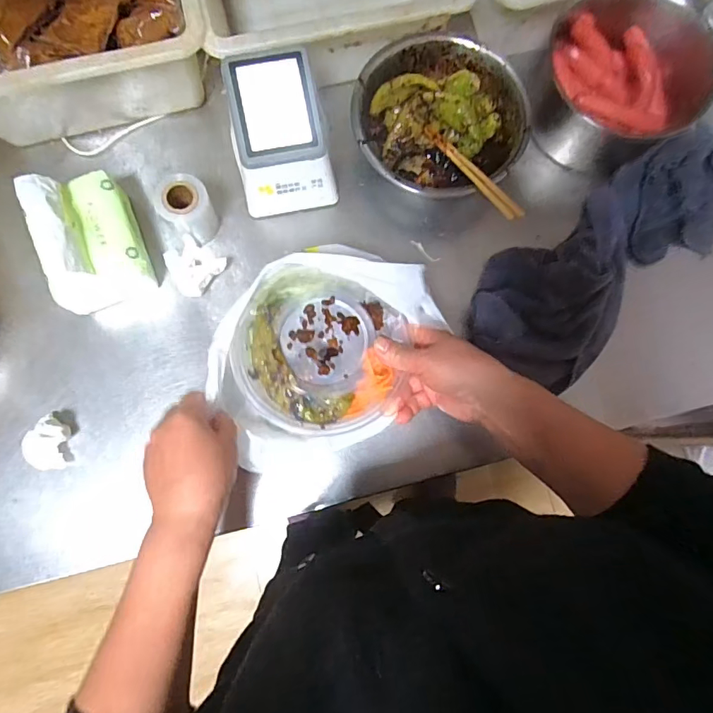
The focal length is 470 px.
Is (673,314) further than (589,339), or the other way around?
(673,314)

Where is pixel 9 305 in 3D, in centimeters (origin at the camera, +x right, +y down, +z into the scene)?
(-37.3, -5.5, 50.9)

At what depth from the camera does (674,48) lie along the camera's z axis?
1.596ft

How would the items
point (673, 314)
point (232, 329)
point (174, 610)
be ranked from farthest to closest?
point (673, 314) → point (232, 329) → point (174, 610)

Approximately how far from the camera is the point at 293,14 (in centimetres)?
56.5

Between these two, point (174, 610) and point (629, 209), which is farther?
point (629, 209)

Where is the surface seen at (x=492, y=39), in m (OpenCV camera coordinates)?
(0.160, -0.373, 0.558)

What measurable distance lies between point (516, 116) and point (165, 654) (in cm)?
56.8

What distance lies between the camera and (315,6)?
1.864 ft

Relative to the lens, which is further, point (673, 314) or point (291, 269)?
point (673, 314)

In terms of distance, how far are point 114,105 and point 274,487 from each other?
950 millimetres

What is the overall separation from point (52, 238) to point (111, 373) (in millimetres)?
148

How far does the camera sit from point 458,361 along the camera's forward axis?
404 mm

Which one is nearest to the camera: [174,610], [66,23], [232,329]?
[174,610]

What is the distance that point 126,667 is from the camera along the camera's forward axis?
0.295 metres

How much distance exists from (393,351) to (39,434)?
1.178 ft

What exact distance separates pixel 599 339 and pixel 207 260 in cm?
42.9

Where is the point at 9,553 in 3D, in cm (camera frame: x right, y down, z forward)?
(-34.7, 19.7, 47.2)

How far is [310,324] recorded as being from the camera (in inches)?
17.21

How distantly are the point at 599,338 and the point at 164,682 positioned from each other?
48.8 cm

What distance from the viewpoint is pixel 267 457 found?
3.885 ft

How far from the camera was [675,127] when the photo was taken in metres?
0.502

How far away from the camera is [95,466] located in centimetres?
49.3
